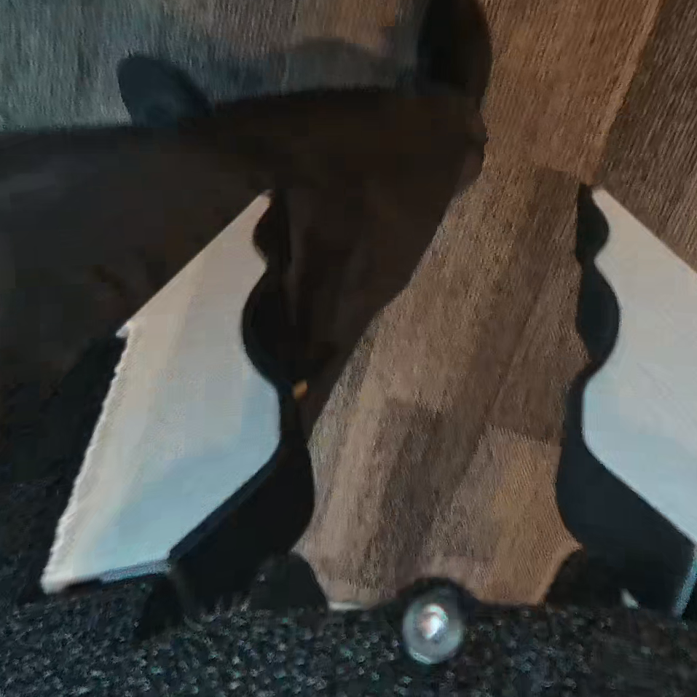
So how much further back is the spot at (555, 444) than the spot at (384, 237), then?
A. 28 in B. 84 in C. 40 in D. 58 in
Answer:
A.
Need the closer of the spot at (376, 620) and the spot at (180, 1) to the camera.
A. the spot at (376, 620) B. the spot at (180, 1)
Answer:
A.
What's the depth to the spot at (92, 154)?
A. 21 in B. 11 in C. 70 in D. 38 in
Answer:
B.
